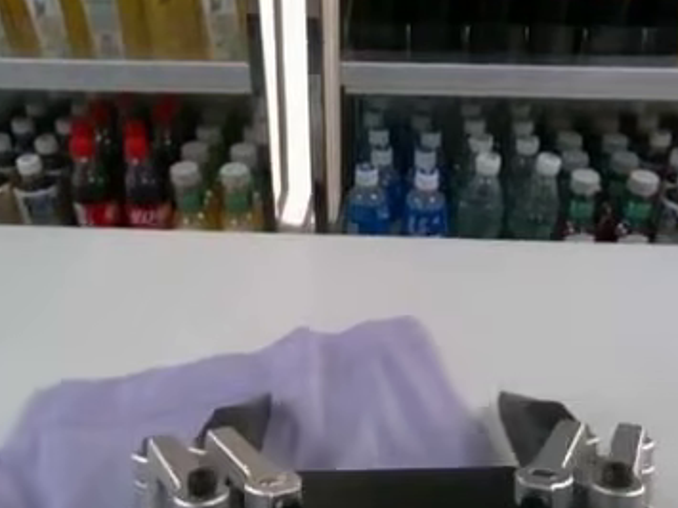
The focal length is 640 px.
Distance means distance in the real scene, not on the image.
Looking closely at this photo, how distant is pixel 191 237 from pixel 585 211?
693 mm

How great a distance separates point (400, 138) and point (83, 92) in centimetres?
53.6

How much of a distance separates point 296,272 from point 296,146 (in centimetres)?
47.8

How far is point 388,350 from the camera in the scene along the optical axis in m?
0.243

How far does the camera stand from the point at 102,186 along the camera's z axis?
908 mm

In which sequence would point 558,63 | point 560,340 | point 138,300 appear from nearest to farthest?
point 560,340 < point 138,300 < point 558,63

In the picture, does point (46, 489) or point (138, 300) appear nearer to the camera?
point (46, 489)

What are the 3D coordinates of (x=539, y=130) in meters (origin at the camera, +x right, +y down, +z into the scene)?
(0.321, -0.196, 0.999)

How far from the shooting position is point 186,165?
35.52 inches

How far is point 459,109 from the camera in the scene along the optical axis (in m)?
1.012

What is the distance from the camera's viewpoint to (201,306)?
26.8 centimetres

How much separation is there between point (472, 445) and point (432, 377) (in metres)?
0.034

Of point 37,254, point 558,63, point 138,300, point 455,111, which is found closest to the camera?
point 138,300

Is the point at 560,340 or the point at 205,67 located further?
the point at 205,67

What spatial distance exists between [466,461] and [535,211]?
72.1 centimetres

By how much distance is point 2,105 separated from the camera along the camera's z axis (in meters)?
1.094

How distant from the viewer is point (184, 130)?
1005 mm

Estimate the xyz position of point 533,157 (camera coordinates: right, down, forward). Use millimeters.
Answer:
(272, -134, 872)

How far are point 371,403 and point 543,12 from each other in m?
0.680

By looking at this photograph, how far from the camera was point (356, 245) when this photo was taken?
0.997 feet

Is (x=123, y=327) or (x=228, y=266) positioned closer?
(x=123, y=327)

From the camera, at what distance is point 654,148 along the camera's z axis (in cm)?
91.6

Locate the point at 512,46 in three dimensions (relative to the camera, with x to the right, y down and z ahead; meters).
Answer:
(0.216, -0.256, 0.782)
